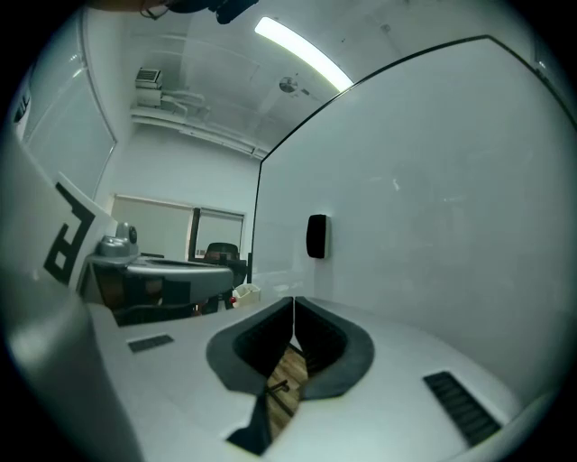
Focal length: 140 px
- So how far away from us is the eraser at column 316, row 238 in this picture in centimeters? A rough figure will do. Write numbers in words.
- thirty-five centimetres
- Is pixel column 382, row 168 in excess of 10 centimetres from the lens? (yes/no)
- yes
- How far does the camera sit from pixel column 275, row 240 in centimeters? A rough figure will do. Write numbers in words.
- fifty-three centimetres
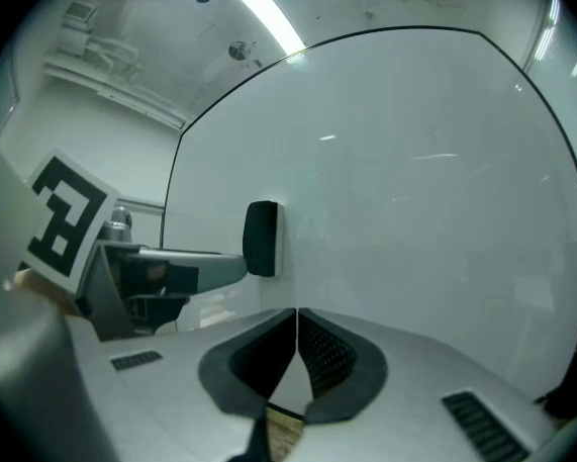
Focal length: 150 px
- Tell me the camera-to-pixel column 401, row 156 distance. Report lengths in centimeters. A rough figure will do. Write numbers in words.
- sixteen centimetres
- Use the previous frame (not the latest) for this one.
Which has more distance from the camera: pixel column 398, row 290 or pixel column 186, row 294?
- pixel column 398, row 290
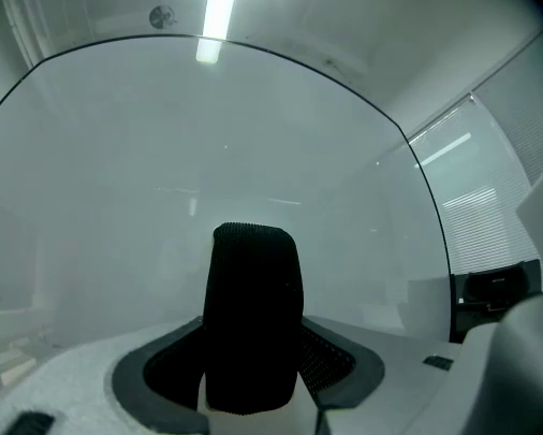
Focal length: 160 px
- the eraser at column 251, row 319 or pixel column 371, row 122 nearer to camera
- the eraser at column 251, row 319
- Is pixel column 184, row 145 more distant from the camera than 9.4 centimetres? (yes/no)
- yes
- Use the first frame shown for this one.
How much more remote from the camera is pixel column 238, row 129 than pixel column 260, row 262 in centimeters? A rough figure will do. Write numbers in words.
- one hundred forty-five centimetres
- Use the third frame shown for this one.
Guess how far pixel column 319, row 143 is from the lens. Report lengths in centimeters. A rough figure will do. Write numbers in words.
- twenty-two centimetres
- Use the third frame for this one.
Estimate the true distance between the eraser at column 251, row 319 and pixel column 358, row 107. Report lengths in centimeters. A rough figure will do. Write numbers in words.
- fifty-one centimetres
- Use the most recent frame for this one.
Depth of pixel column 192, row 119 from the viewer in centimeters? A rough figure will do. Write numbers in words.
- sixteen centimetres
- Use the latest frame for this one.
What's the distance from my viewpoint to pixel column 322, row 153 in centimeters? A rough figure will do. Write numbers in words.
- twenty-two centimetres
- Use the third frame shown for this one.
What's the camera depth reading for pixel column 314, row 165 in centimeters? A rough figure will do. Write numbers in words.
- twenty centimetres
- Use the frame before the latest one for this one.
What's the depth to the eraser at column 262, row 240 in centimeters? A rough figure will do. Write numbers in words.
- twenty-one centimetres
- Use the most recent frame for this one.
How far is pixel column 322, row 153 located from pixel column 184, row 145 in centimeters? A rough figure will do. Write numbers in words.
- seventeen centimetres
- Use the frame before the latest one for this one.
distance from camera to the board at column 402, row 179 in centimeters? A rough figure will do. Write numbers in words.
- sixteen centimetres
